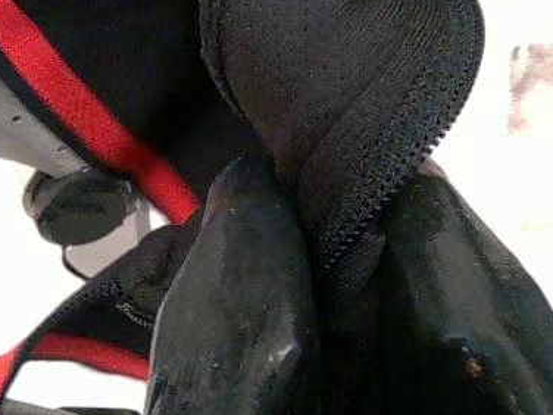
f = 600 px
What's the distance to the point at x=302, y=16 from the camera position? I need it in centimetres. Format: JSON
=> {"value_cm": 7}
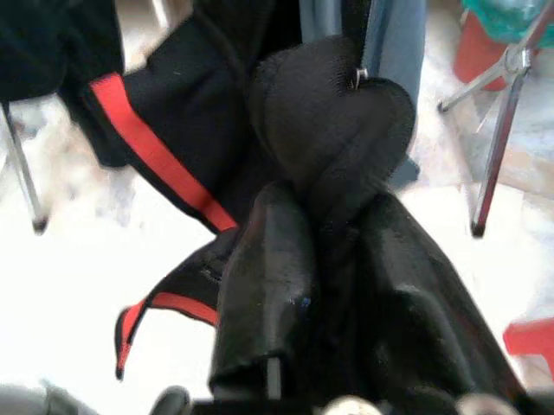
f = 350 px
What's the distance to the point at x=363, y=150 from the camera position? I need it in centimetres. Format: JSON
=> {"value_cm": 6}
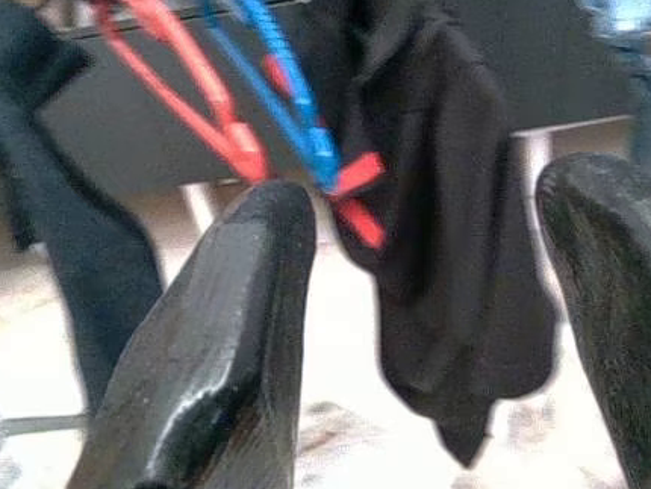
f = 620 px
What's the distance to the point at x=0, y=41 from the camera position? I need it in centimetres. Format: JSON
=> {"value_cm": 36}
